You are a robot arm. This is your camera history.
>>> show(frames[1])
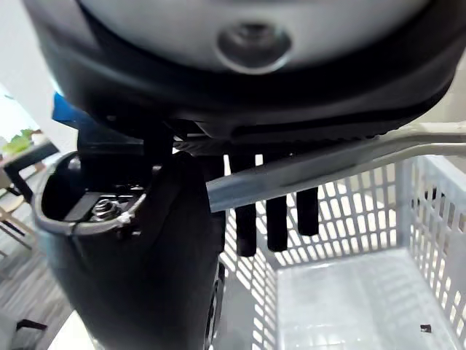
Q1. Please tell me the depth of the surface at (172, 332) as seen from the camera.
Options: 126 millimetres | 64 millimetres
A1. 64 millimetres

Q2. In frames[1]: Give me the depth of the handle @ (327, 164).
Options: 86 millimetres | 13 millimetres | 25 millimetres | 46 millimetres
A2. 86 millimetres

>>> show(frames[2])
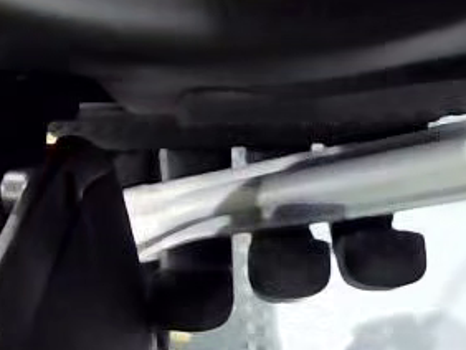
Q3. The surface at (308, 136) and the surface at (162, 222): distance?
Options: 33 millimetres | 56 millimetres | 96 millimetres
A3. 33 millimetres

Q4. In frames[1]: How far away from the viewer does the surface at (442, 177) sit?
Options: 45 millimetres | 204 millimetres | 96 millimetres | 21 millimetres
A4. 204 millimetres

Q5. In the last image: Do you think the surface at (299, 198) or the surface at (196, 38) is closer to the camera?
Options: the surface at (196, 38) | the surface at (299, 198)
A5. the surface at (196, 38)

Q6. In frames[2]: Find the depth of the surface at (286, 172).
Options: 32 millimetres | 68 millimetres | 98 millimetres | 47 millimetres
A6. 98 millimetres

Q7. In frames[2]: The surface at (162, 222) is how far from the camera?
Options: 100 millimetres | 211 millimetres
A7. 100 millimetres

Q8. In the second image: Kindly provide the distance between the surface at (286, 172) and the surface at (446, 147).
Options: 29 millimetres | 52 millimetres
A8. 29 millimetres

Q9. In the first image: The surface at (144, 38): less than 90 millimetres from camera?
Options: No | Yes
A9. Yes

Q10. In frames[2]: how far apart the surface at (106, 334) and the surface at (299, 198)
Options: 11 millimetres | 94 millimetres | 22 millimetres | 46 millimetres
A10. 46 millimetres

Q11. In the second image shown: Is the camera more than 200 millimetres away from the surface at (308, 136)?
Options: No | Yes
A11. No

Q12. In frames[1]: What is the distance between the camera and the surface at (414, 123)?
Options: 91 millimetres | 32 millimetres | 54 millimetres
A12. 91 millimetres

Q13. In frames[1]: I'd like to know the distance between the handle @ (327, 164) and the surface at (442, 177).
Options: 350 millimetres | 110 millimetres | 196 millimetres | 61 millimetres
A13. 196 millimetres

